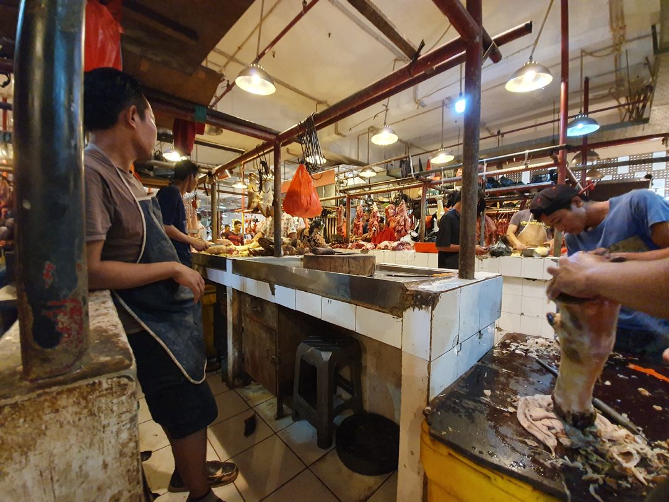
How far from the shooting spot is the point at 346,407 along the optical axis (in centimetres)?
227

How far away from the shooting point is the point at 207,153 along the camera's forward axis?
8.78 metres

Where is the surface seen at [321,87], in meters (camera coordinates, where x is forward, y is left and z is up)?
(5.63, 0.28, 3.57)

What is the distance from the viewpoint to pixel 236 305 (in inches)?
117

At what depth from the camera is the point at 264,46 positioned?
458cm

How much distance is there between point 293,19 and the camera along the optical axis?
3.88m

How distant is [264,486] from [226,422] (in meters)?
0.78

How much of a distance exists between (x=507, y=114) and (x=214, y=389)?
9.04m

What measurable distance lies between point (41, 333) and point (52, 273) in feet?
0.39

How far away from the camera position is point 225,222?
25.0 m

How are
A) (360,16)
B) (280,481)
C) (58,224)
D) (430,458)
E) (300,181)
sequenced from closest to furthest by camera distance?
(58,224) < (430,458) < (280,481) < (300,181) < (360,16)

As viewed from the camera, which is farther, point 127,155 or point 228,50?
point 228,50

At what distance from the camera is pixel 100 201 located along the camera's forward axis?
1019mm

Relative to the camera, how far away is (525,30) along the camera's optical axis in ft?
5.16

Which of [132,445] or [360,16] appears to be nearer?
[132,445]

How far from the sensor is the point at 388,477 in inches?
75.1

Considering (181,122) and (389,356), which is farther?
(181,122)

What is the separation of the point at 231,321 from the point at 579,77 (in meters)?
8.18

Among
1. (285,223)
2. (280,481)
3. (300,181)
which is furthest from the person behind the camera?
(285,223)

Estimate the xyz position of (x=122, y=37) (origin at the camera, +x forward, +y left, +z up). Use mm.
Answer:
(1751, 1437, 1446)

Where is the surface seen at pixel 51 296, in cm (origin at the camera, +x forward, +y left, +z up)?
(52, 57, -9)

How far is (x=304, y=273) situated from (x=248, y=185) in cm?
308

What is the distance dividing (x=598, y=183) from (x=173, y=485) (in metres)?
7.97
